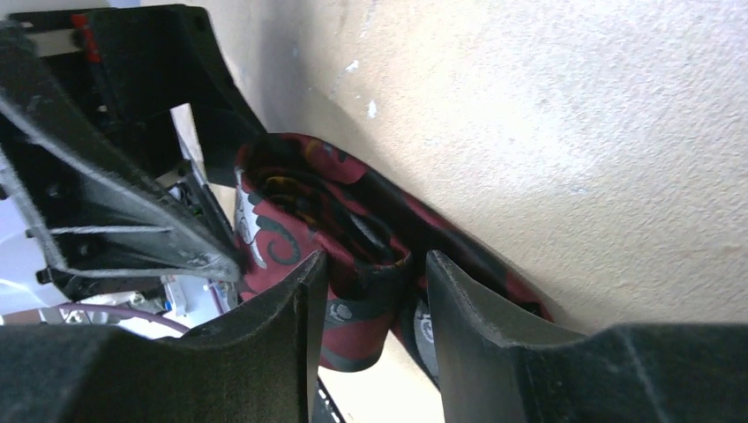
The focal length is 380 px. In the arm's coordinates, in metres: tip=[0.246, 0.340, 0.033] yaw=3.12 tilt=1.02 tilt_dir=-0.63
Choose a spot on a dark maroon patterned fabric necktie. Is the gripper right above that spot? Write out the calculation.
Dark maroon patterned fabric necktie: pixel (317, 203)
Where the gripper would land: (377, 257)
Gap right in the image ≈ -0.034 m
Gap up in the image ≈ 0.014 m
Image right, in the arm's axes = (cos(yaw), sin(yaw)) = (cos(3.12), sin(3.12)) = (-1.000, 0.022)
Image up, in the arm's axes = (-sin(yaw), cos(yaw)) = (-0.022, -1.000)
Move = gap right · image right + gap up · image up = -0.034 · (-1.000, 0.022) + 0.014 · (-0.022, -1.000) = (0.034, -0.015) m
Goal = tip + move = (0.246, 0.340) + (0.034, -0.015) = (0.280, 0.325) m
Distance to move = √(0.034² + (-0.015)²) = 0.037 m
Lined up (within 0.02 m)? 0.037 ≥ 0.02, so no
